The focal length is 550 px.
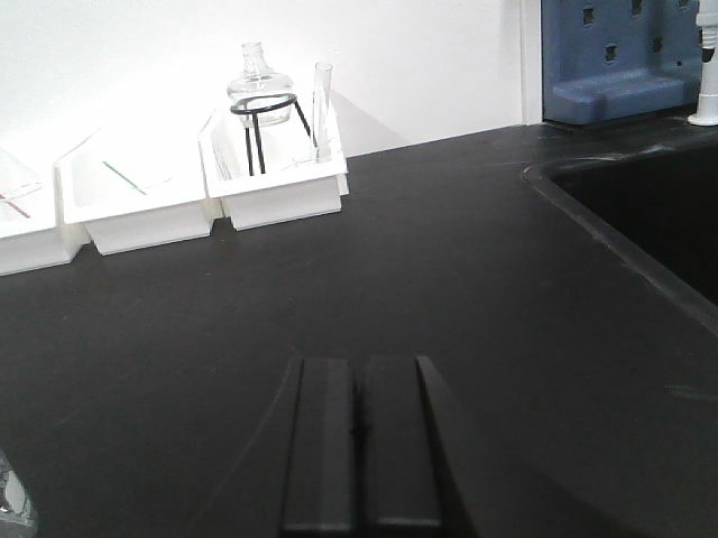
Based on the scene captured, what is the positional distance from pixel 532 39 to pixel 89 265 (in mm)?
655

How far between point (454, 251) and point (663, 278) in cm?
17.1

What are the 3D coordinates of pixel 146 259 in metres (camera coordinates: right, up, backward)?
(-0.235, -0.008, -0.613)

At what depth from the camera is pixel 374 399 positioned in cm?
9.9

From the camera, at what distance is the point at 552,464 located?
0.954ft

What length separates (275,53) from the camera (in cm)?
76.2

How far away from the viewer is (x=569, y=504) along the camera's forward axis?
6.8 centimetres

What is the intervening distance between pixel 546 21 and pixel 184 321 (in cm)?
63.3

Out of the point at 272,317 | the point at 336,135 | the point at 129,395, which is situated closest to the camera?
the point at 129,395

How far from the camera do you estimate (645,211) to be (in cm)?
65.1

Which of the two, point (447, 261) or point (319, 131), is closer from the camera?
point (447, 261)

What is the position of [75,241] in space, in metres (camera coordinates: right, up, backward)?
(-0.331, 0.013, -0.650)

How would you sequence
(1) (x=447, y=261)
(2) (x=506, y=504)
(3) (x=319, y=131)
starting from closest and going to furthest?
(2) (x=506, y=504) < (1) (x=447, y=261) < (3) (x=319, y=131)

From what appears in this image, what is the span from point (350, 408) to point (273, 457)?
17 mm

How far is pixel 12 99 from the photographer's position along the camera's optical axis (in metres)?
0.75

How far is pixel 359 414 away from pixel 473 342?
0.31 m

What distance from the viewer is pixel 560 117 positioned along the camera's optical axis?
0.80 meters

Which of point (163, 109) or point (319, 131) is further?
point (163, 109)

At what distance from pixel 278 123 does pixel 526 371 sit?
427 mm

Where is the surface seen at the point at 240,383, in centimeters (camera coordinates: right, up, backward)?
(-8.3, -9.3, -39.0)

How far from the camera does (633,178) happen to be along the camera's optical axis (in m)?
0.65

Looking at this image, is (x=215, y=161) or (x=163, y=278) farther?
(x=215, y=161)

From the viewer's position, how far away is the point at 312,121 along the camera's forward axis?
2.285 feet
